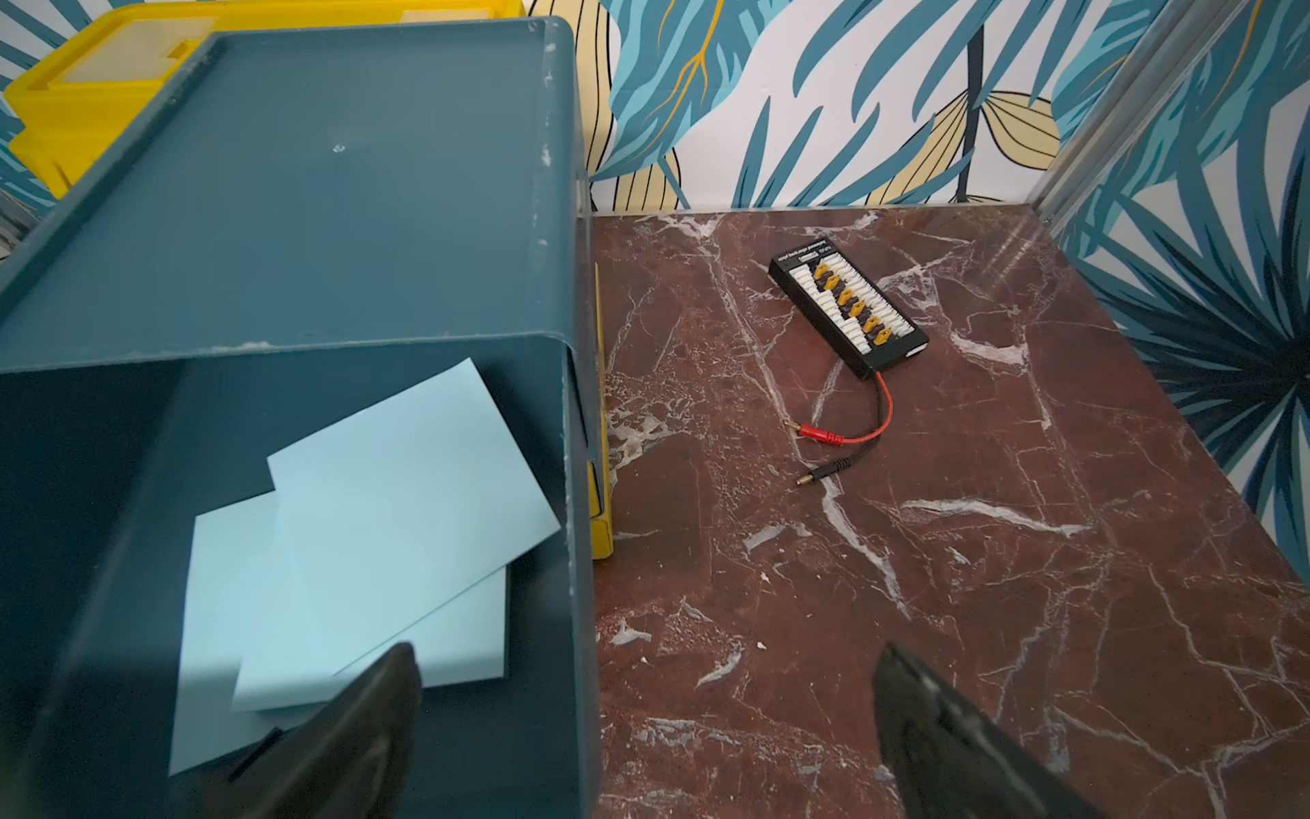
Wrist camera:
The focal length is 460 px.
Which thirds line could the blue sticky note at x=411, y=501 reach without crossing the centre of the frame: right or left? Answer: left
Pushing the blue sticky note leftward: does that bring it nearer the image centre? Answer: no
